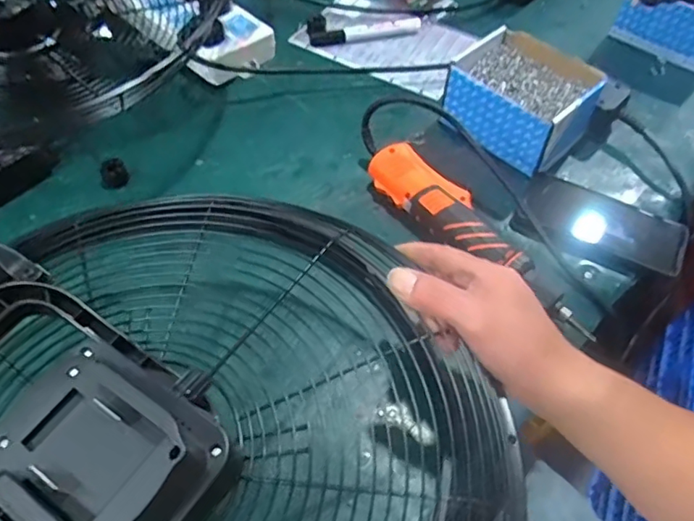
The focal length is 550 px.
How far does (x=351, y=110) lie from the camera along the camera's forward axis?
2.198 ft

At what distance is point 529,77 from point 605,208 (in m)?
0.178

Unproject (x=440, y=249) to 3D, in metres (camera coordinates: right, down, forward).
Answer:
(0.066, -0.006, 0.381)

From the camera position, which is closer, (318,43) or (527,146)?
(527,146)

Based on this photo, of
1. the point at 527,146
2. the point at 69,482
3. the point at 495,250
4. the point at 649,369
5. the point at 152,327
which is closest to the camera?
the point at 69,482

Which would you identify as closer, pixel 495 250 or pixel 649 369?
pixel 495 250

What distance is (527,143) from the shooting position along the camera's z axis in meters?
0.568

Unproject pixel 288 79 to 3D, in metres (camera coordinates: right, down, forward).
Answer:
(-0.064, -0.205, 0.669)

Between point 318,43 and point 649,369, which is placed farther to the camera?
point 649,369

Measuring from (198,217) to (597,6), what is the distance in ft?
2.164

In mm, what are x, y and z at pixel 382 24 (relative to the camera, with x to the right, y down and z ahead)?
(51, -303, 757)

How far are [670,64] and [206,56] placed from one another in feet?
1.864

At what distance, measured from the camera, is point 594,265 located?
518 mm

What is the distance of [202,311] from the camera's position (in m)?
0.365

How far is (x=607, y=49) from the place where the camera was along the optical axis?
29.29 inches

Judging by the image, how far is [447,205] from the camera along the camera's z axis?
51.1 cm

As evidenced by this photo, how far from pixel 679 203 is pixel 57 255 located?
57.7 centimetres

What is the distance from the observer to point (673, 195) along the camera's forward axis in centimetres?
57.6

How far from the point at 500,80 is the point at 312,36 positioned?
0.849ft

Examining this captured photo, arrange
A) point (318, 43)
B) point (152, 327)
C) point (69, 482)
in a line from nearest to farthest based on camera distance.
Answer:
point (69, 482), point (152, 327), point (318, 43)

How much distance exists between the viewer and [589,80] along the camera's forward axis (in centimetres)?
59.3

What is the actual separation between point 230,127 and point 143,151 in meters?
0.096

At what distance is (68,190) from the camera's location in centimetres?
59.3
